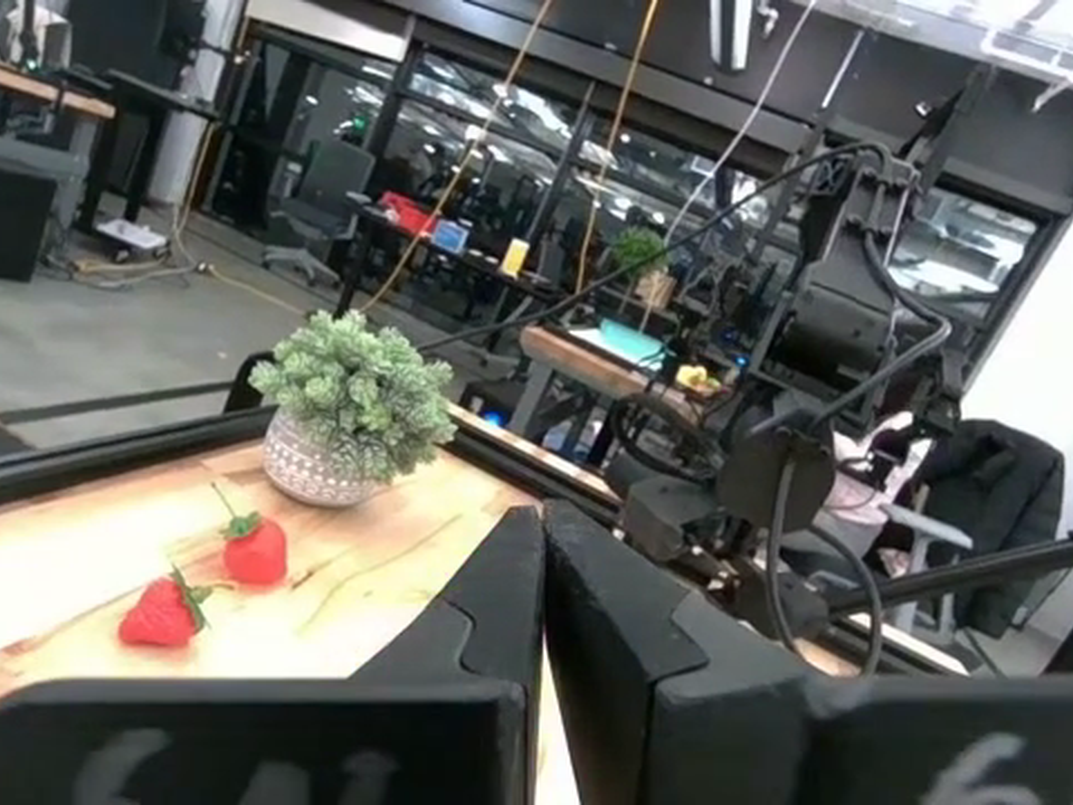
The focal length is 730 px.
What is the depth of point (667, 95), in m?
4.39
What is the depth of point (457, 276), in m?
4.59
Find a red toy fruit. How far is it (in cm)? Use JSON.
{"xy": [162, 622], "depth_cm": 34.3}
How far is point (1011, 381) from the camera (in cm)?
372.4
